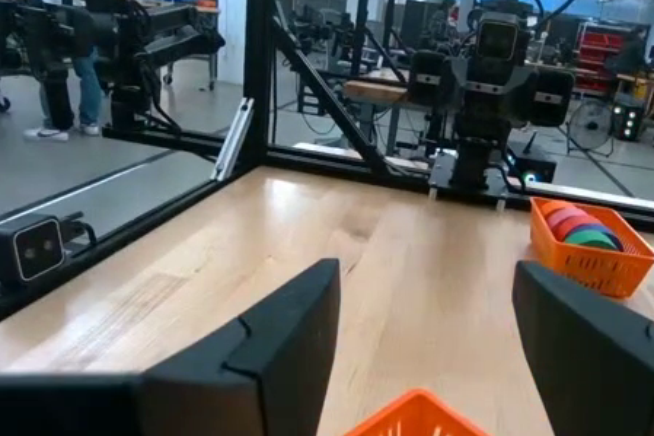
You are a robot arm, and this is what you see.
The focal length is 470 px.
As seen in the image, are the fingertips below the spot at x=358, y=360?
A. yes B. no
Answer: B. no
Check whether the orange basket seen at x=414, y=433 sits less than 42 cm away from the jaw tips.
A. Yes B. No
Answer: A. Yes
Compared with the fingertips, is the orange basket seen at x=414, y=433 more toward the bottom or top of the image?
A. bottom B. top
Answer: A. bottom
